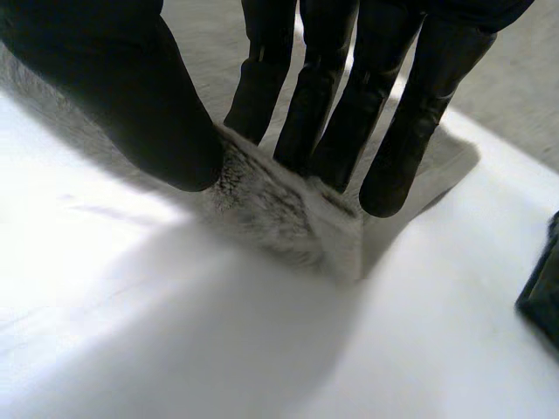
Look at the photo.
the spot at x=209, y=258 camera distance: 14.4cm
range to the spot at x=300, y=367: 12.5cm
the spot at x=500, y=191 depth value: 32.5cm
the spot at x=151, y=216 vs the spot at x=468, y=313 farther: the spot at x=468, y=313
distance from camera to the spot at x=279, y=308: 14.0cm
